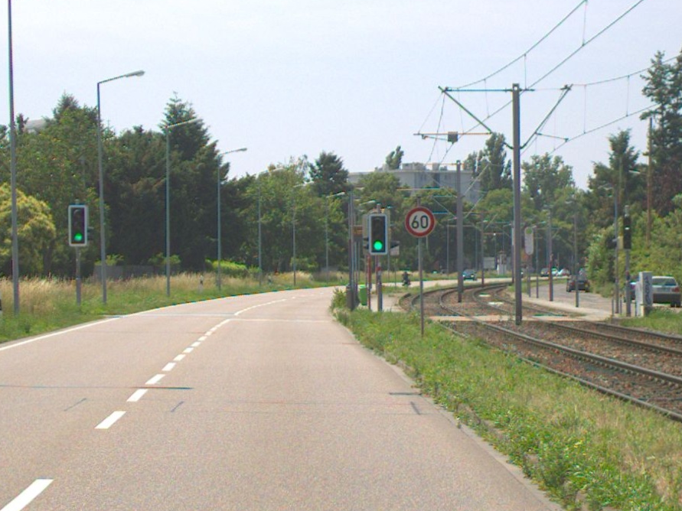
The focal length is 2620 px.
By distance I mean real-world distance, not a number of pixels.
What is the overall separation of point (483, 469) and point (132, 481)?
118 inches

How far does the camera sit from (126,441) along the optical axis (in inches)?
923

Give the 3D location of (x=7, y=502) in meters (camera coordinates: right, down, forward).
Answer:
(-2.17, 1.60, 17.04)

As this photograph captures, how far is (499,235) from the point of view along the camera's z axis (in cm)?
5113

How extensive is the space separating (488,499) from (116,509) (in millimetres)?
2698

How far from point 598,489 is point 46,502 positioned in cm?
362

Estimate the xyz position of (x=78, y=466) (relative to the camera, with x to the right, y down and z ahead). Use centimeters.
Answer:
(-203, 162, 2022)

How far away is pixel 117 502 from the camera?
56.2 feet

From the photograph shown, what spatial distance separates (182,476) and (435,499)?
8.06 ft

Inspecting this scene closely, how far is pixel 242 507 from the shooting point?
1687 centimetres

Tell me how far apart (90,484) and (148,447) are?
12.5 ft

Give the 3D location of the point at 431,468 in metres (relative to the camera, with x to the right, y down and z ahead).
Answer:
(0.70, 1.65, 20.39)

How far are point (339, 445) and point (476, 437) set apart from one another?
1830 millimetres

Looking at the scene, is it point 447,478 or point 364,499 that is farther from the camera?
point 447,478

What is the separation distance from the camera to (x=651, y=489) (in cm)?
1549

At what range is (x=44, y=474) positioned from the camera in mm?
19340

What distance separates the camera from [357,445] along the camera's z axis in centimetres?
2287

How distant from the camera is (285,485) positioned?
61.3 feet

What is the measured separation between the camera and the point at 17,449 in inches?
869
